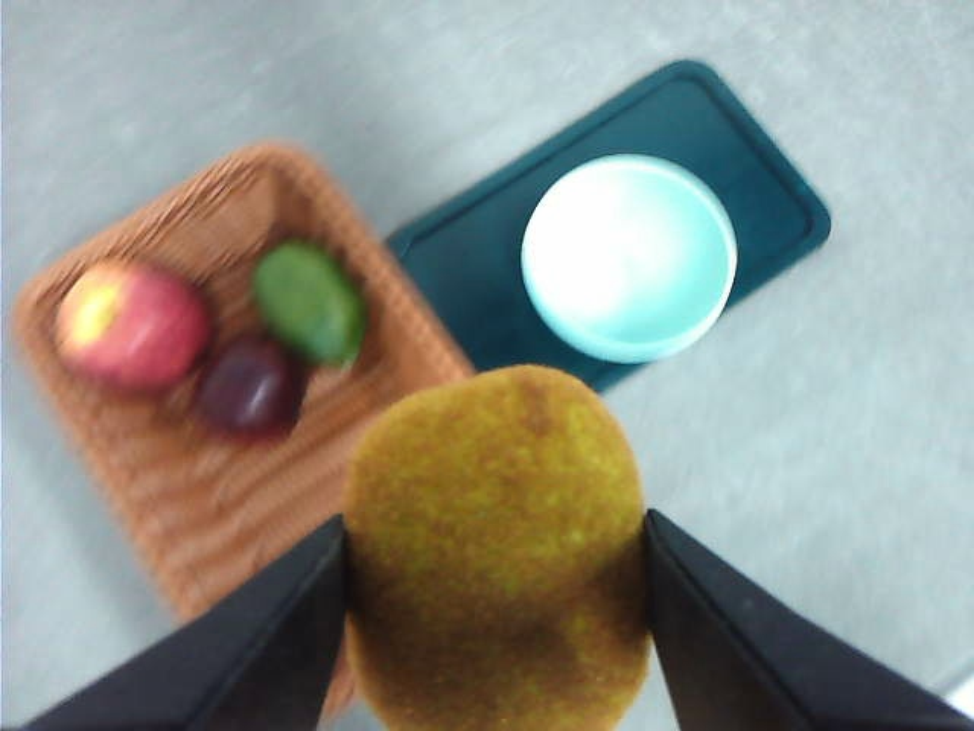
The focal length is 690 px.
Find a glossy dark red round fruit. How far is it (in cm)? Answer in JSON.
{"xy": [251, 387], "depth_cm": 37.5}
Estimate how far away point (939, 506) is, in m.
0.427
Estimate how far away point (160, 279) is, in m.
0.386
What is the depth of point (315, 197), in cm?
40.4
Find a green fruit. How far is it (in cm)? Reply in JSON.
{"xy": [312, 308], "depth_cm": 38.9}
